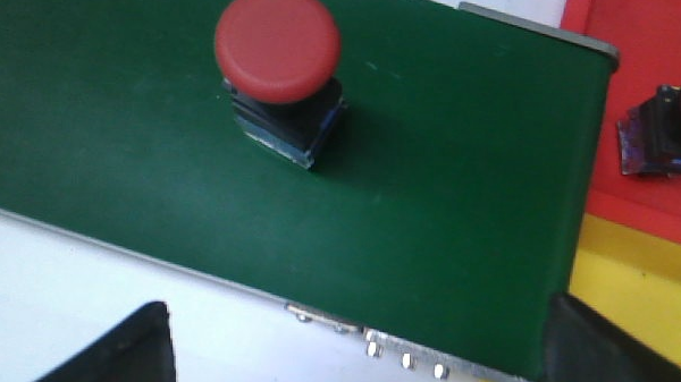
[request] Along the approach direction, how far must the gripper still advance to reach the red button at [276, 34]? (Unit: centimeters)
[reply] The remaining forward travel before the fingers are even with the red button at [276, 34] is 7.6 centimeters.
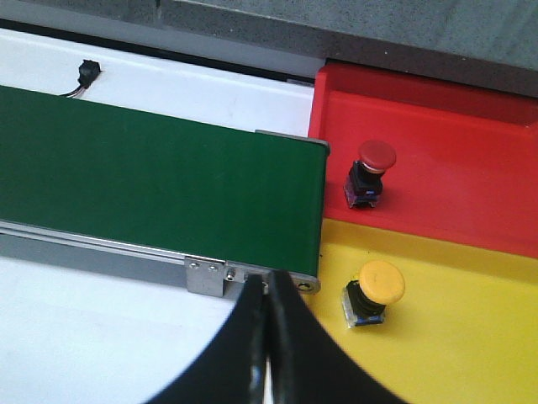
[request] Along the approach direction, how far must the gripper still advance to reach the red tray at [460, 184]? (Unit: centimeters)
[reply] The remaining forward travel before the fingers are even with the red tray at [460, 184] is 37.5 centimeters.
